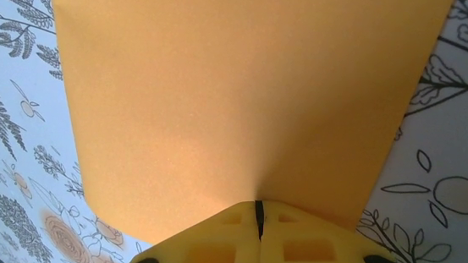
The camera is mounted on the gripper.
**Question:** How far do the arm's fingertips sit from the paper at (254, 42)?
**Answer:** 5.1 cm

